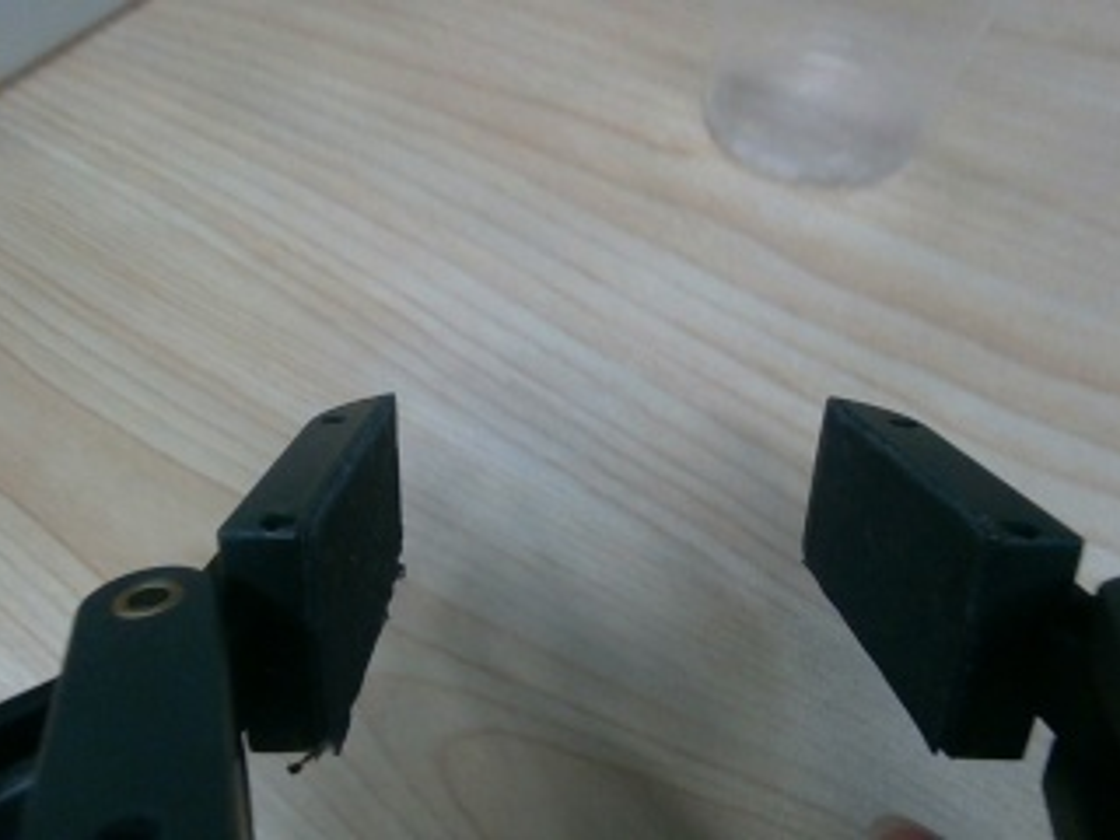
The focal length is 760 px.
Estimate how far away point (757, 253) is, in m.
0.16
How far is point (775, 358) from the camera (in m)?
0.14
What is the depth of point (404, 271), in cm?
15.5
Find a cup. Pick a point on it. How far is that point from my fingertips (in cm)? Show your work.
Where the fingertips would meet: at (591, 463), depth: about 11.2 cm
Cup: at (834, 68), depth: about 15.1 cm
Ahead = object depth - fingertip depth = 15.1 - 11.2 = 3.9 cm
Right of the fingertips: about 5.2 cm
Down from the fingertips: about -7.7 cm
Distance = sqrt(ahead^2 + right^2 + down^2) = sqrt(3.9^2 + 5.2^2 + (-7.7)^2) = 10.1 cm
